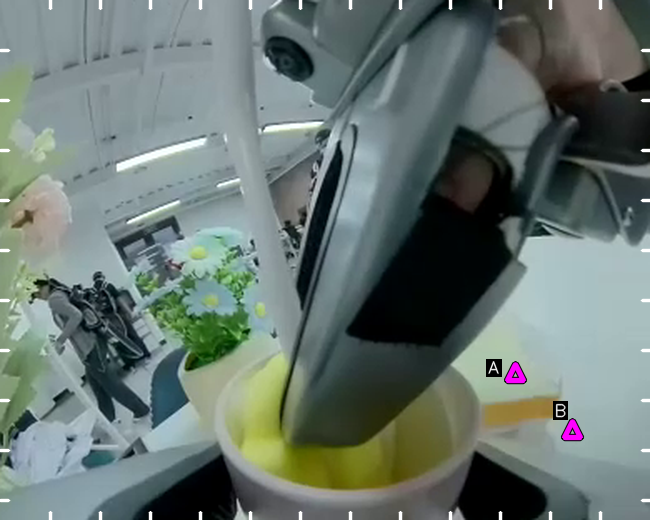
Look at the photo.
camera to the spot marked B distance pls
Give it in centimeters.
8.3
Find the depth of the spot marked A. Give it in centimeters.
11.3
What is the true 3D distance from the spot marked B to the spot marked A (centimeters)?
5.3
